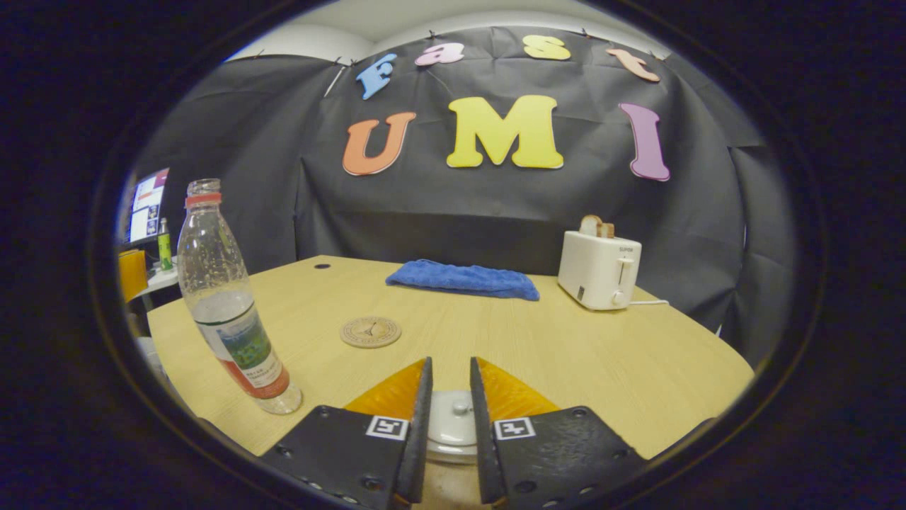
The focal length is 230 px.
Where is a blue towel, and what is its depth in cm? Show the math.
Pixel: (463, 278)
Edges: (396, 271), (536, 288)
Size in the image = sqrt((536 - 396)**2 + (288 - 271)**2) = 141 px
True size ~ 35.4 cm
Distance = focal length * true size / size in the image = 230 * 35.4 / 141 = 57.7 cm
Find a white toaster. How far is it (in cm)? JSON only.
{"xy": [599, 269], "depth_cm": 37.7}
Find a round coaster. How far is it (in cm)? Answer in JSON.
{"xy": [370, 331], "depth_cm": 30.4}
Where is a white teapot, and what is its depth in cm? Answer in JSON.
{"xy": [453, 428], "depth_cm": 7.1}
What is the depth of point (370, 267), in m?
0.69
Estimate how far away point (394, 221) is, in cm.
73.0
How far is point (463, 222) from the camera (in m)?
0.67
